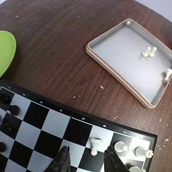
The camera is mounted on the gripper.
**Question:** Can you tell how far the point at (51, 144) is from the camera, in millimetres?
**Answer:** 145 millimeters.

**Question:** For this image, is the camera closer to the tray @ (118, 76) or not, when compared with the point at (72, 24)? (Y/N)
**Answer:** Y.

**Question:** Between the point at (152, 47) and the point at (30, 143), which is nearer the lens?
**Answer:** The point at (30, 143).

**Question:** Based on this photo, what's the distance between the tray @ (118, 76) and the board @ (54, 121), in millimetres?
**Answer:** 127 millimeters.

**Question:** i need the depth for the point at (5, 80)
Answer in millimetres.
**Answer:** 175 millimeters.

